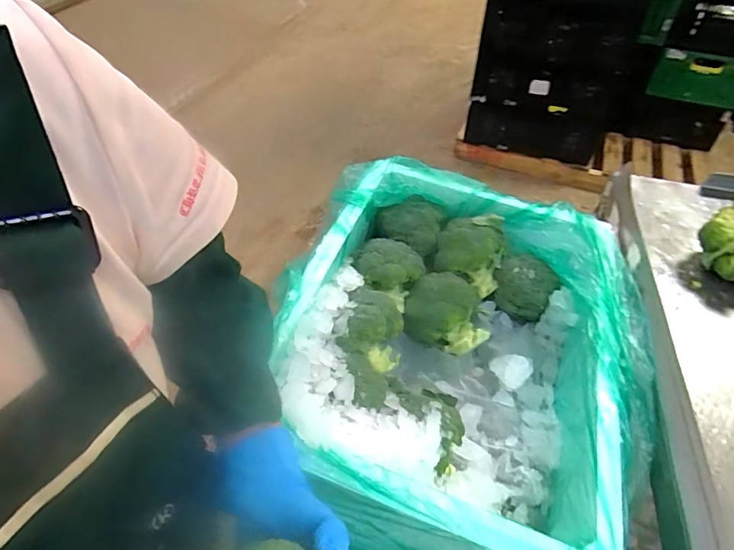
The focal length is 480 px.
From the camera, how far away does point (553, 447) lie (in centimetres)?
60.6

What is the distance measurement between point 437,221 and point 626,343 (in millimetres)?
331

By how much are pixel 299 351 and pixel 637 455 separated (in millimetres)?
398

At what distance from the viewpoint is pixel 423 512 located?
17.65 inches

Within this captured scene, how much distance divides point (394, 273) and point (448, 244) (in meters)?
0.13

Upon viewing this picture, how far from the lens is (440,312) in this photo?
0.69 m

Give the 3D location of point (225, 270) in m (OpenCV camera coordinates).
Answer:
(-0.116, -0.004, 0.394)

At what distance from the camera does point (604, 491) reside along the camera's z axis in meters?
0.47

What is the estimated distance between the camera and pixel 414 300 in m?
0.72

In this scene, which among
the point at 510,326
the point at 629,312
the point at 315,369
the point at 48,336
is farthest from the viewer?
the point at 510,326

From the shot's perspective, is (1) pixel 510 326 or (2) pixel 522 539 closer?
(2) pixel 522 539

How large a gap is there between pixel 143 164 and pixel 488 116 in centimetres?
187.9

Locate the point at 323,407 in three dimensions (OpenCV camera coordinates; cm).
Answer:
(-4.7, 14.5, 52.6)

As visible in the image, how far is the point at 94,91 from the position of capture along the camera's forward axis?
211 mm

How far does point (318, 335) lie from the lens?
1.936ft

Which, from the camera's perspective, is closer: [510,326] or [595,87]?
[510,326]

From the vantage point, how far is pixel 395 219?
0.77m

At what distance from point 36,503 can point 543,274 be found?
0.66 meters

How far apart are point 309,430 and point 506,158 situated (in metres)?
1.78

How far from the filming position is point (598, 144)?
5.967ft

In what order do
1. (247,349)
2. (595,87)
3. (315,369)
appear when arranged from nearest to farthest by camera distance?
(247,349) < (315,369) < (595,87)

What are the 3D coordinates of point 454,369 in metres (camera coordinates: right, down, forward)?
(0.137, 0.147, 0.740)

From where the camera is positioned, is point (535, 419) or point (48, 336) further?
point (535, 419)
